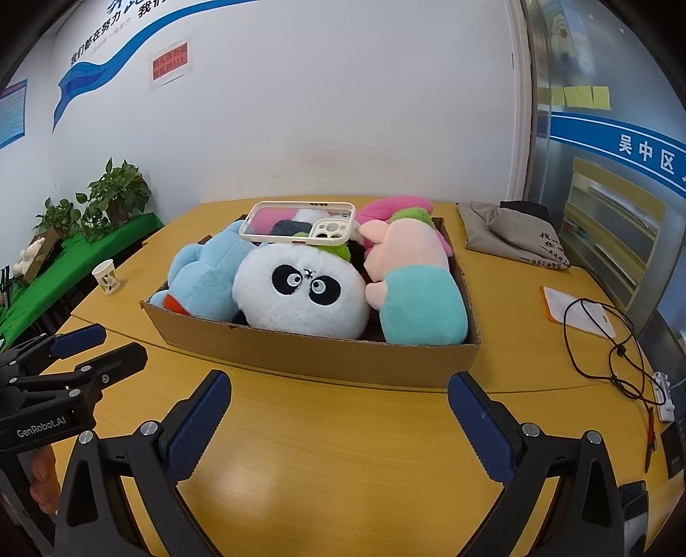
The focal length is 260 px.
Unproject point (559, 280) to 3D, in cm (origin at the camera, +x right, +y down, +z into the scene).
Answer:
(50.9, -3.4, 46.0)

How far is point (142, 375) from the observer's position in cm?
30.2

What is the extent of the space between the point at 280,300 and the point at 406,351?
137mm

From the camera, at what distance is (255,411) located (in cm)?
27.2

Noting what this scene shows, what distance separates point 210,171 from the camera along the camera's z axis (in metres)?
0.93

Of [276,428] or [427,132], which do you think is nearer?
[276,428]

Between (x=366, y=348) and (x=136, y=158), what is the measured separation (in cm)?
143.5

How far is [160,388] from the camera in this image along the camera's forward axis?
0.29m

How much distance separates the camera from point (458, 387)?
9.8cm

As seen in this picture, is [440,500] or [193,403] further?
[440,500]

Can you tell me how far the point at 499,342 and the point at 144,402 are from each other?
51.5 cm

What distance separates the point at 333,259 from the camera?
29.8cm

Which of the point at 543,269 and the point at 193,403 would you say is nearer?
the point at 193,403

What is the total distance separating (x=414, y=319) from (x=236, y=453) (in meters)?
0.23

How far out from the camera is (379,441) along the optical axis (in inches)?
9.55

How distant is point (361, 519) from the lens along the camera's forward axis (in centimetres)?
17.6

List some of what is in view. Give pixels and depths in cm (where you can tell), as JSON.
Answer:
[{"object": "black cable", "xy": [609, 347]}, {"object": "paper card", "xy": [575, 311]}, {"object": "grey cloth bag", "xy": [515, 236], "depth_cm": 54.6}, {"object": "shallow cardboard box", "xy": [317, 356], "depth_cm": 27.7}, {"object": "cream phone case", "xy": [298, 223], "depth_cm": 33.0}, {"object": "paper cup", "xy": [106, 277]}]

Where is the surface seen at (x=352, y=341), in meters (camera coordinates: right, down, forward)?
(0.011, 0.044, 0.251)
